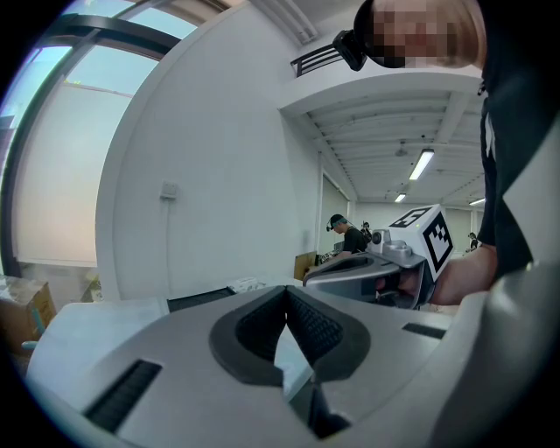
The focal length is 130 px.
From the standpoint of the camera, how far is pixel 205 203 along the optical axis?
75.9 centimetres

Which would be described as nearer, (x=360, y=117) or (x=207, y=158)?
(x=207, y=158)

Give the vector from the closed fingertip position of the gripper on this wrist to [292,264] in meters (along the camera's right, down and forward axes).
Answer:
(0.132, 0.478, 1.494)

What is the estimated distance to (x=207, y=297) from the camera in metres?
0.427

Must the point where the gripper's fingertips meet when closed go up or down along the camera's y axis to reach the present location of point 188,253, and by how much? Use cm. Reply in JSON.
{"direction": "down", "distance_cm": 13.2}

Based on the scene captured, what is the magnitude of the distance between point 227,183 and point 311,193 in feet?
4.440

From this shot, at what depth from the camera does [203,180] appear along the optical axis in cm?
73.7

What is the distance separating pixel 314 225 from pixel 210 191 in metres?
1.623

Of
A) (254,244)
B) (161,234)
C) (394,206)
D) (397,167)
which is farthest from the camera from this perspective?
(394,206)

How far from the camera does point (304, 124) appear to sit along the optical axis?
5.050 ft

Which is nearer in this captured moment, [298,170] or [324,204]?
[298,170]

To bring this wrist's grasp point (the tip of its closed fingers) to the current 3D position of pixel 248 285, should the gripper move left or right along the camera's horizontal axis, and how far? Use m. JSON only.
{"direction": "left", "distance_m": 0.166}

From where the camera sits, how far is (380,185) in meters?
3.105

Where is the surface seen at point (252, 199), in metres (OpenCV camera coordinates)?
(-0.239, -0.185, 1.064)

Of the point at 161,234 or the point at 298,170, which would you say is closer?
the point at 161,234

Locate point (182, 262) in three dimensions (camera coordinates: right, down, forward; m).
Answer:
(-0.580, 0.234, 0.652)

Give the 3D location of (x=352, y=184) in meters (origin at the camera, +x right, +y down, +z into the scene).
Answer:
(2.030, -1.098, 3.461)

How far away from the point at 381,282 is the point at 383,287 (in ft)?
0.034

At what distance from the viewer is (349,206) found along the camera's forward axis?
408.9cm

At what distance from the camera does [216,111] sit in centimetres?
72.0

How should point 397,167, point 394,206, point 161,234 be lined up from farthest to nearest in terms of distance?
1. point 394,206
2. point 397,167
3. point 161,234

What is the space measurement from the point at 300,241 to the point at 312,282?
162.4 cm

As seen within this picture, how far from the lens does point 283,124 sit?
131.8cm

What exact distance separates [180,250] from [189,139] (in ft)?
2.184

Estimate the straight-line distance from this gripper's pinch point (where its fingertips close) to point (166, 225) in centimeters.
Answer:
78.7

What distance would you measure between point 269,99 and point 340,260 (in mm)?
1670

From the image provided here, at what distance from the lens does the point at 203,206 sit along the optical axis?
75.1 centimetres
